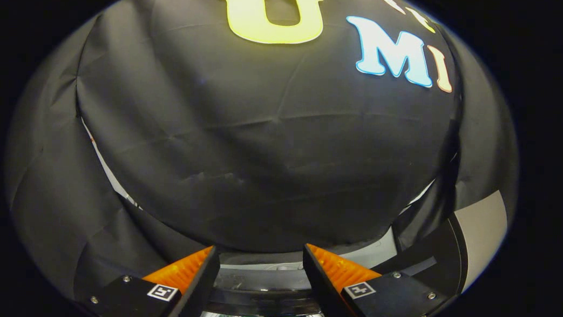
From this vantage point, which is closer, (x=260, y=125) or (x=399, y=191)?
(x=260, y=125)

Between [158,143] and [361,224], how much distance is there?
3.439ft

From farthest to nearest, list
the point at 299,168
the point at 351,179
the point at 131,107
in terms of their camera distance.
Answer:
1. the point at 351,179
2. the point at 299,168
3. the point at 131,107

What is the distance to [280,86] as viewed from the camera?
0.485 meters

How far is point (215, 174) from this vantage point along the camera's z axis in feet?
1.818

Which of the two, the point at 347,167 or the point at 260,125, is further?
the point at 347,167

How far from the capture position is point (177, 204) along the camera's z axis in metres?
0.542

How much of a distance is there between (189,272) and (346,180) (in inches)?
27.01

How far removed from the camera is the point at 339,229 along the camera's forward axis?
846 mm

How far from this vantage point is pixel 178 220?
22.63 inches

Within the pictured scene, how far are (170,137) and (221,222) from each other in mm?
438

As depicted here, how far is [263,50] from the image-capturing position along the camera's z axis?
0.421 metres

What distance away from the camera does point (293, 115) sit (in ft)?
1.750

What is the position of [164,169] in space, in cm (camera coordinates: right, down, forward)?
(-36.9, 3.2, 47.2)

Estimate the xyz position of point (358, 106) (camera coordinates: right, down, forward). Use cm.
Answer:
(26.8, -21.1, 55.2)

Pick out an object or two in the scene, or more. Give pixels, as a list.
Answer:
- pale grey strip (480,229)

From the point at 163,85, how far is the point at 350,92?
0.571m

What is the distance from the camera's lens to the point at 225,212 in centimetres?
63.4
